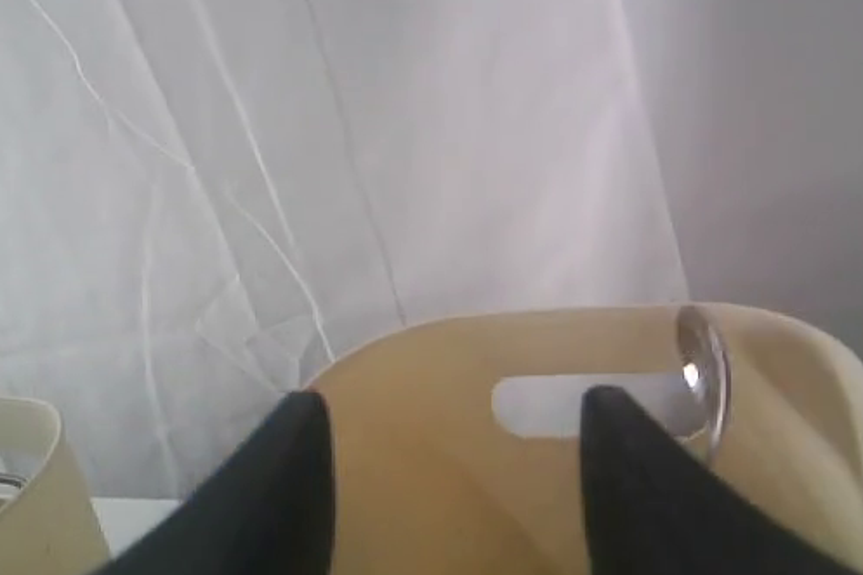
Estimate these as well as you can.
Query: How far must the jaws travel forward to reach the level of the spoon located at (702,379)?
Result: 5 inches.
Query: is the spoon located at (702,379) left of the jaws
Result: No.
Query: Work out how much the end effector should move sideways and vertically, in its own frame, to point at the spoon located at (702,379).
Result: Right by 3 inches and down by 3 inches.
